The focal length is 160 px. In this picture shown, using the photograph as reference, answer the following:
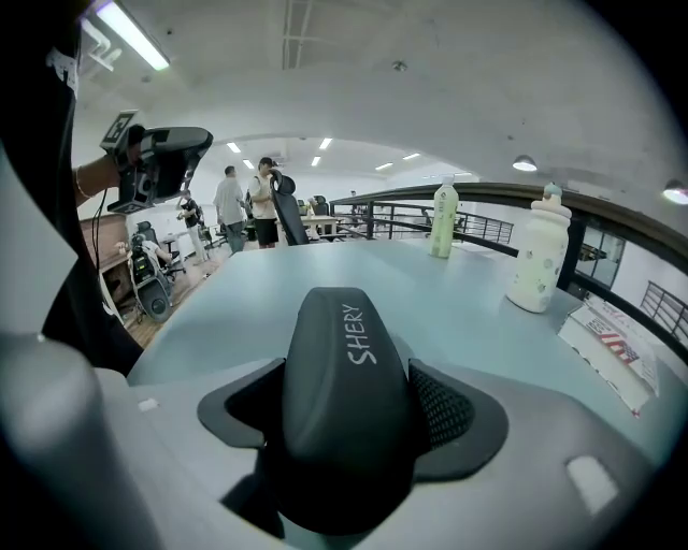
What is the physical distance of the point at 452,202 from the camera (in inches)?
13.66

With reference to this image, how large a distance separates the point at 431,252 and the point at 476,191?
37.9 centimetres

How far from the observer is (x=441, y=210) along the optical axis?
371mm

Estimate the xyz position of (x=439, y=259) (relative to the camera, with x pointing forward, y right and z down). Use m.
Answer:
(0.420, 0.273, -0.057)

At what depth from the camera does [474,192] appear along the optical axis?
1.625 feet

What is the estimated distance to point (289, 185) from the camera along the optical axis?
1141mm

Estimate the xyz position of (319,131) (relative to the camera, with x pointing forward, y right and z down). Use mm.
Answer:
(2286, -417, -2642)

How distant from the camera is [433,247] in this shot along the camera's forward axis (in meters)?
0.426

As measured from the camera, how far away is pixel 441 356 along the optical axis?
0.138 m

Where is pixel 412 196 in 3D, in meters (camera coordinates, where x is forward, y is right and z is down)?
(0.865, 0.413, -0.499)

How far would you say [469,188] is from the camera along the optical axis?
50.9 cm

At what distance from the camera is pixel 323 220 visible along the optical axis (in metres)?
2.096

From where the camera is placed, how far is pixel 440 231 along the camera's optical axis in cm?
39.5
